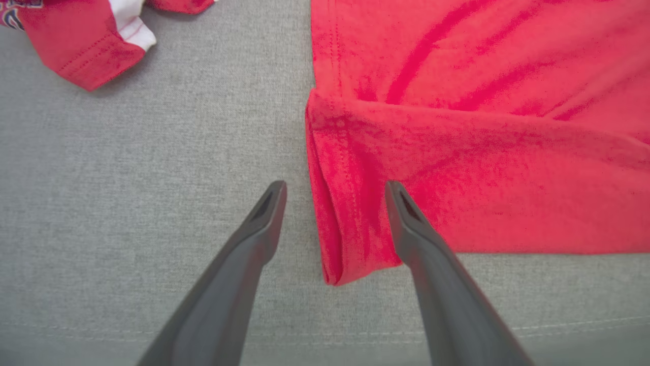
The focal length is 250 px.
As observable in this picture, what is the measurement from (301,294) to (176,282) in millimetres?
68

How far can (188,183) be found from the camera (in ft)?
0.46

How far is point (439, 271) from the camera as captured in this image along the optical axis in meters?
0.07

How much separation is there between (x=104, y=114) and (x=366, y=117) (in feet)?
0.52

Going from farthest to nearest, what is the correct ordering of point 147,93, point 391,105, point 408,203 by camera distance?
point 147,93 > point 391,105 > point 408,203

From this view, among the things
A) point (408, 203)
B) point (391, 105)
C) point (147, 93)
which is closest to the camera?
point (408, 203)

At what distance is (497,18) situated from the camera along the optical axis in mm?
172

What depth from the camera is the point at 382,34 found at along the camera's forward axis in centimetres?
16.6

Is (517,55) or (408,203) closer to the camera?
(408,203)

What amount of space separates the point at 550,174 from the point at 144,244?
0.23 meters

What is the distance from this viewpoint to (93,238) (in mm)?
132

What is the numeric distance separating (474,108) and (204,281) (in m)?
0.17

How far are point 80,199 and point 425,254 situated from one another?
180mm

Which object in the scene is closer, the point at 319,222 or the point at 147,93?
the point at 319,222

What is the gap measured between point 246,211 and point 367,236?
6.8 cm

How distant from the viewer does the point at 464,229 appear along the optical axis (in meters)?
0.14

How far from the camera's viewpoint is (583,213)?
14.0cm

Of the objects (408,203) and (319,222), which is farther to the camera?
(319,222)

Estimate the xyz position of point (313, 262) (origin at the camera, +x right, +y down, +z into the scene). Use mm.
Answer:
(-7, 49, 137)

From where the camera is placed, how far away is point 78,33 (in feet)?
0.43

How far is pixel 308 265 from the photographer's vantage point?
5.38 inches

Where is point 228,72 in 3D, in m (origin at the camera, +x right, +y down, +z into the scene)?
(-0.062, -0.065, 0.157)

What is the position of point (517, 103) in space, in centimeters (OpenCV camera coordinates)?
(12.4, -4.6, 15.6)
